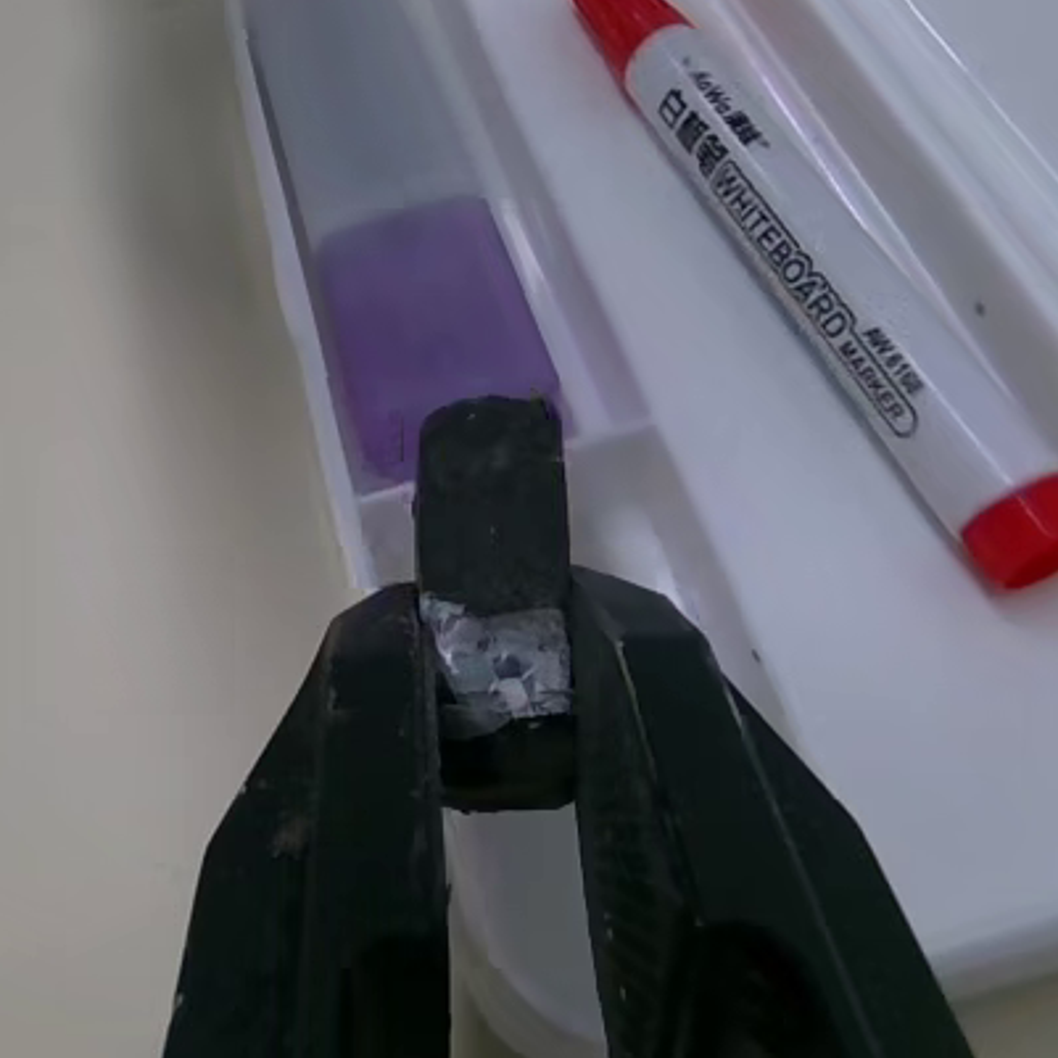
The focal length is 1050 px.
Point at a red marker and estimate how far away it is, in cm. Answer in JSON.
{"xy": [803, 265], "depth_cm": 14.7}
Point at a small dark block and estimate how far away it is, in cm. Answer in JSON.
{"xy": [492, 510], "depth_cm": 9.9}
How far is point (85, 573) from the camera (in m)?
0.152
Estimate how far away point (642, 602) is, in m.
0.088
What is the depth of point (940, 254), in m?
0.151
